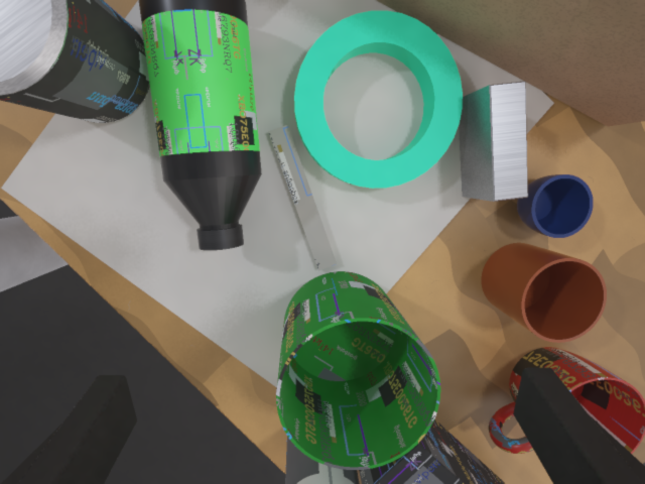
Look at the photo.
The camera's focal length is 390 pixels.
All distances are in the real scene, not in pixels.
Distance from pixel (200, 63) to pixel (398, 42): 129 millimetres
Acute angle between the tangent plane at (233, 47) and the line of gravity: 40°
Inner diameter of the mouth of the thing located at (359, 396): 88 millimetres
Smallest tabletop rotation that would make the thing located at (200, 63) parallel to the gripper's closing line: 87°
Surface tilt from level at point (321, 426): 90°
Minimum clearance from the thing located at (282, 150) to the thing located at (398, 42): 6 millimetres
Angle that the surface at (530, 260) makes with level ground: 90°
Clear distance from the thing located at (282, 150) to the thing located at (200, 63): 13 millimetres
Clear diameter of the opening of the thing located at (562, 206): 40 millimetres
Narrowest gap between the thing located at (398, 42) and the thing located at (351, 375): 67 millimetres
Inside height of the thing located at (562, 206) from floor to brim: 31 millimetres
